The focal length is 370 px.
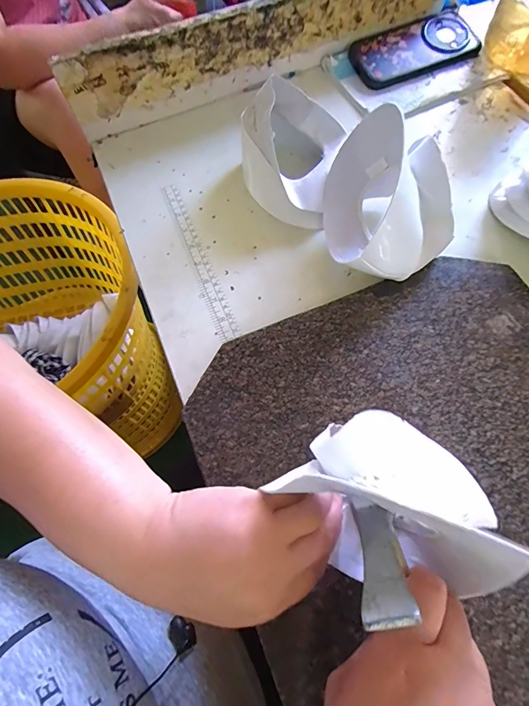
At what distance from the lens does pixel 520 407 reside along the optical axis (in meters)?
0.30

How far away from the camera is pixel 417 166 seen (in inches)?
12.71

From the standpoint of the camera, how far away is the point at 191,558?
0.19 meters

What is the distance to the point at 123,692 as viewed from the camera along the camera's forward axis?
0.681 ft

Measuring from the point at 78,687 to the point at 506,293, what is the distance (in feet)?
1.39

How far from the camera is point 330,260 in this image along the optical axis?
39.4cm

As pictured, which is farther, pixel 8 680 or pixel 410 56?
pixel 410 56

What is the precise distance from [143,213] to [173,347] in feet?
0.61

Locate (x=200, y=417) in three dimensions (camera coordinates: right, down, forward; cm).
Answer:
(-5.5, 5.5, 31.6)

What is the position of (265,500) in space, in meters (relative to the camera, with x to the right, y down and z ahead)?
(0.001, 0.085, 0.214)

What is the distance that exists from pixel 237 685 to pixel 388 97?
2.144 feet

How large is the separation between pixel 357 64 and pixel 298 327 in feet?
1.34

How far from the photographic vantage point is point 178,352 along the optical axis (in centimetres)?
36.1

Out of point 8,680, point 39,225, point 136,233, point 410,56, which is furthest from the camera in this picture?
point 39,225

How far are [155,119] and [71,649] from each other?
569 mm

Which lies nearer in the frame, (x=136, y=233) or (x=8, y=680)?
(x=8, y=680)

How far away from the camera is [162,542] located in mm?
197

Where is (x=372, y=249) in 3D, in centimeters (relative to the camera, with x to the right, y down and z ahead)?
(9.5, -9.0, 32.1)

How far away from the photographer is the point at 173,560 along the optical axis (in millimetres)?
194

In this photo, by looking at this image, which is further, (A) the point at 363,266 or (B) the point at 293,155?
(B) the point at 293,155

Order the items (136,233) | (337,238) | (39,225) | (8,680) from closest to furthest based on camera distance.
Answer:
(8,680) → (337,238) → (136,233) → (39,225)

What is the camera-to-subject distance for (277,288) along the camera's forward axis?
1.259 feet

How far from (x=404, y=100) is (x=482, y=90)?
106 mm
